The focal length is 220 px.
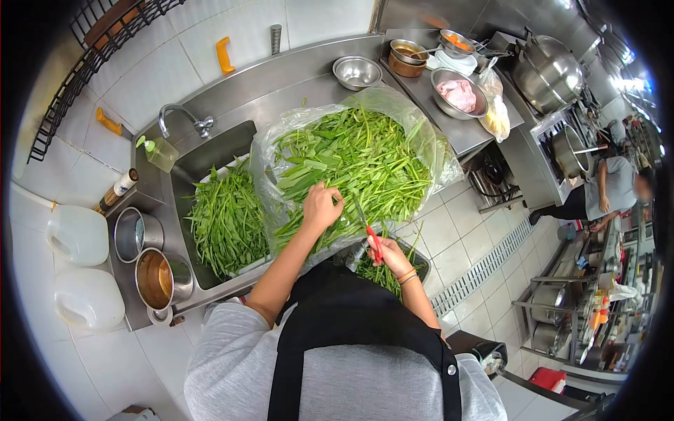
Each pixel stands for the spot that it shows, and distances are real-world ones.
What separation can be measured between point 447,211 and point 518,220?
868mm

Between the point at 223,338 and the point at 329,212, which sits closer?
the point at 223,338

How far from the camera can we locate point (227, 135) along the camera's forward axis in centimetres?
66.2

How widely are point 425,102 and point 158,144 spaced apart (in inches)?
36.93

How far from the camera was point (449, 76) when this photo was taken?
587mm

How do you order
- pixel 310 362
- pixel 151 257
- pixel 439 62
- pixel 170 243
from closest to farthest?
1. pixel 310 362
2. pixel 151 257
3. pixel 170 243
4. pixel 439 62

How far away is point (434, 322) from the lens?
380 mm

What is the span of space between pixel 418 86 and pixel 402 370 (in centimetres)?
90.1

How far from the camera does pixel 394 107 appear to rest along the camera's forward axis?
556 mm

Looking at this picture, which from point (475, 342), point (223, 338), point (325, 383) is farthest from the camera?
point (475, 342)

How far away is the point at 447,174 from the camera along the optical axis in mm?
595

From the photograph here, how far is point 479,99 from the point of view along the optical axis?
0.589m

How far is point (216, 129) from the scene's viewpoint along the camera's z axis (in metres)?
0.630

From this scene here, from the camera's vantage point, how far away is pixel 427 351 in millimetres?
222

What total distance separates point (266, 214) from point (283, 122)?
281 mm

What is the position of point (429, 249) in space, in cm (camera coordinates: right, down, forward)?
(61.7, 27.4, 141.8)

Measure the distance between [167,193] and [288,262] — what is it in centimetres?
53.4

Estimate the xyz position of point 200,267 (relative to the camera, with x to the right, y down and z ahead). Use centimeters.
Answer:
(-45.1, 18.0, 56.8)

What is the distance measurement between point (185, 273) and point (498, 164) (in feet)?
6.711

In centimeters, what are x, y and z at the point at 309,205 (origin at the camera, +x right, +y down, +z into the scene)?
(-7.0, -1.1, 46.6)

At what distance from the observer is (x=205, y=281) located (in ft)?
1.852

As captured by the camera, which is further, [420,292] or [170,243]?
[170,243]

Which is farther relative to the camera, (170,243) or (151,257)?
(170,243)
